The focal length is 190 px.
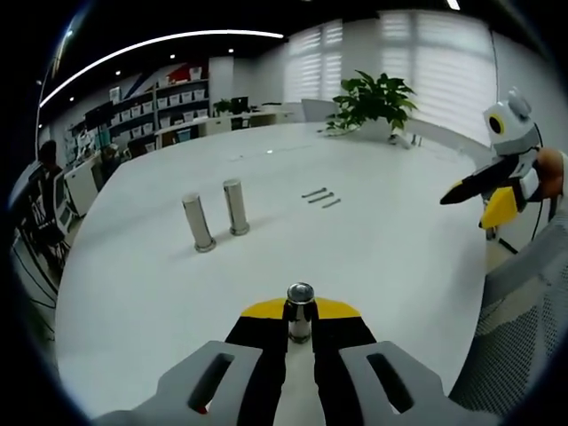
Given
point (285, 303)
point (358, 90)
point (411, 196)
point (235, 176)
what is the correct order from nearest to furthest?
point (285, 303)
point (411, 196)
point (235, 176)
point (358, 90)

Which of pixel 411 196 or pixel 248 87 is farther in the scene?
pixel 248 87

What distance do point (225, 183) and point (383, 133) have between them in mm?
854

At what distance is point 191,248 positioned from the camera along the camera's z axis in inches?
7.70

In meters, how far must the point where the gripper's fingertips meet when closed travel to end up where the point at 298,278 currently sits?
0.06

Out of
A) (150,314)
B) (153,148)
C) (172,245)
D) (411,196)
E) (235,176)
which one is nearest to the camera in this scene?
(150,314)

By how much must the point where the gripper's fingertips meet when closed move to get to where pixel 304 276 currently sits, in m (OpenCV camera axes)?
(0.004, -0.002, 0.058)

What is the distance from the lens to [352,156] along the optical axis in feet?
1.71

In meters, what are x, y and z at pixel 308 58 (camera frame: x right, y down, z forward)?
(0.229, -3.078, 2.654)

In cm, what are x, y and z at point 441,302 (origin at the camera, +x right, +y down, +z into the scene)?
(14.9, 8.7, 13.6)

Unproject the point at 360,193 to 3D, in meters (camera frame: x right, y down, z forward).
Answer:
(0.114, -0.042, 0.320)

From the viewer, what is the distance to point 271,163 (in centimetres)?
43.8

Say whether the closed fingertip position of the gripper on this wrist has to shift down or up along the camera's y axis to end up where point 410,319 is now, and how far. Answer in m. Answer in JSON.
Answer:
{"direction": "down", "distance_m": 0.032}

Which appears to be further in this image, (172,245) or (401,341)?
(172,245)

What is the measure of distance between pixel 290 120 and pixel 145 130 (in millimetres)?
3624

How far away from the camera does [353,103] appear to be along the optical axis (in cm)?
73.4

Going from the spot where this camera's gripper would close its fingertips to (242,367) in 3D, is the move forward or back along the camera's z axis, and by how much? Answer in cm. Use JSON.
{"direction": "back", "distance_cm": 7.0}

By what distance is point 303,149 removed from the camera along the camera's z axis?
56.4cm

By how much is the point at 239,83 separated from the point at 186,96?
5.234 ft

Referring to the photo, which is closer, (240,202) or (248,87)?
(240,202)

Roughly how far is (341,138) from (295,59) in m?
3.68

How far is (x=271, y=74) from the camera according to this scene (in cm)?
367.8

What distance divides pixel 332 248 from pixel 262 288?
3.52 inches

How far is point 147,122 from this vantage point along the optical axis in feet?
10.13

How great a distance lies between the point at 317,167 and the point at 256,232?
256 mm

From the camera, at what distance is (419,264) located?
18.1 cm

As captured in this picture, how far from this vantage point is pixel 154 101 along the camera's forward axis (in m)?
2.93
